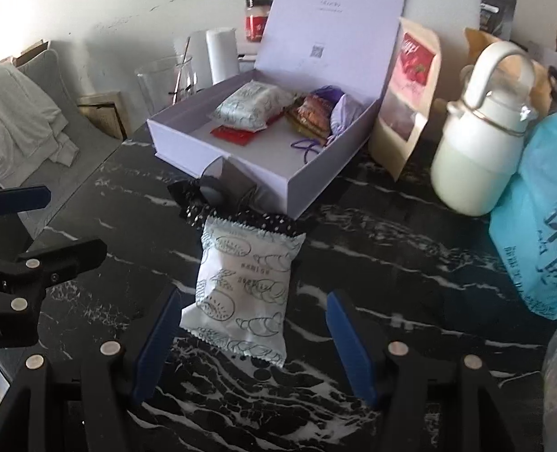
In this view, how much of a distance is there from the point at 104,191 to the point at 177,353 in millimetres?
242

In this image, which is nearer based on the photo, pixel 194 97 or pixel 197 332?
pixel 197 332

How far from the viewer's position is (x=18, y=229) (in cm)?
62.7

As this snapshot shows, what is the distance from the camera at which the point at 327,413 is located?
16.1 centimetres

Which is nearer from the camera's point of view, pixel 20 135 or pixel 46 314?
pixel 46 314

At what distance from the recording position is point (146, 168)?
1.101ft

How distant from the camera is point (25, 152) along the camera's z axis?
57.0 centimetres

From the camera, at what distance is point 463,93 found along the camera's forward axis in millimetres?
208

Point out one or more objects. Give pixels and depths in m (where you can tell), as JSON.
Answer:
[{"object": "open lilac box", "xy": [277, 174]}, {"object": "white snack packet", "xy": [244, 296], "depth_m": 0.186}, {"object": "black polka-dot bow", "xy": [201, 205]}, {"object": "black marbled worktop", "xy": [390, 268], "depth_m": 0.237}]

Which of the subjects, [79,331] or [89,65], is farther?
[89,65]

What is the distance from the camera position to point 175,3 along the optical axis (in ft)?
1.69

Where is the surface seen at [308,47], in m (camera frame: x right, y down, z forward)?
(0.053, -0.272, 0.361)

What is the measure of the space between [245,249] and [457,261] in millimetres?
210

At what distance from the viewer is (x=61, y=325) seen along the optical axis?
0.19m

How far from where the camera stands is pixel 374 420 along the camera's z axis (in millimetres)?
155

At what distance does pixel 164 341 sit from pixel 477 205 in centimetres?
31.6

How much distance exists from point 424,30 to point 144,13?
29.56 inches

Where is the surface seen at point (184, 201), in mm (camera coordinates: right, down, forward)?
(-98, -26, 278)
